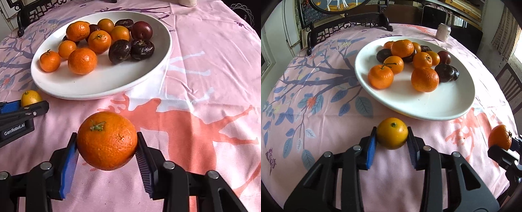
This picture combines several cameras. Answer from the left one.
How far does the orange tangerine at [107, 140] lie from the point of view of this shot? Tell me briefly.
=> Somewhere near 9.5 cm.
How far does the point at [114, 176] lie from the point of view of this shot? Tell me briefly.
=> Somewhere near 15.3 cm.
How far does the plate at [100, 87] lie from the point of view of this shot? Tell me briefly.
=> Somewhere near 21.7 cm.
How far does the point at [156, 124] lie from the point of view of this shot? Tell me briefly.
=> Somewhere near 18.3 cm.
How far does the point at [43, 57] lie from the point of view of this shot? Tell me briefly.
=> Somewhere near 22.5 cm.
How far does the point at [187, 50] lie from the point of view of this shot? Tell me briefly.
=> Somewhere near 25.3 cm.
What is the depth value of the point at [195, 135]? Answer in a sentence.
=> It's 16.6 cm away.
